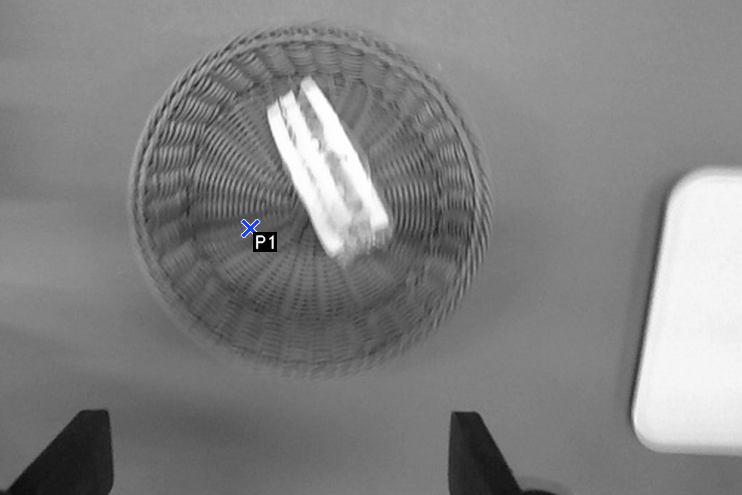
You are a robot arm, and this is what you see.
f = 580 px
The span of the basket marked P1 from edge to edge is 11.4 inches.
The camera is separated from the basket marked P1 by 19.9 inches.
